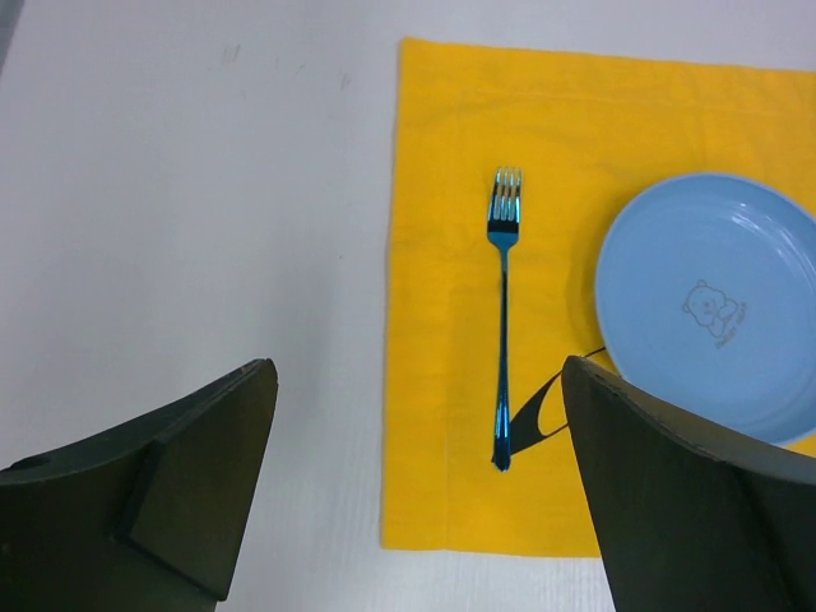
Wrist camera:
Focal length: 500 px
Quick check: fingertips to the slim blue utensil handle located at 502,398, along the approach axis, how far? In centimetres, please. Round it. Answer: 9 cm ahead.
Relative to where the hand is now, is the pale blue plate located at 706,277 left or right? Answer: For the pale blue plate located at 706,277, it's right.
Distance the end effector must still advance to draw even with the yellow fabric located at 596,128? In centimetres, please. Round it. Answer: The yellow fabric located at 596,128 is 29 cm ahead.
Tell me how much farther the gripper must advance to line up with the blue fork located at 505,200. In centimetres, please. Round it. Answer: Close to 22 cm.
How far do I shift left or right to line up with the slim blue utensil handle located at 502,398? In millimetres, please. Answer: Roughly 59 mm right.
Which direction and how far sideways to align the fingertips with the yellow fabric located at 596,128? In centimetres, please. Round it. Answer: My estimate is 14 cm right.
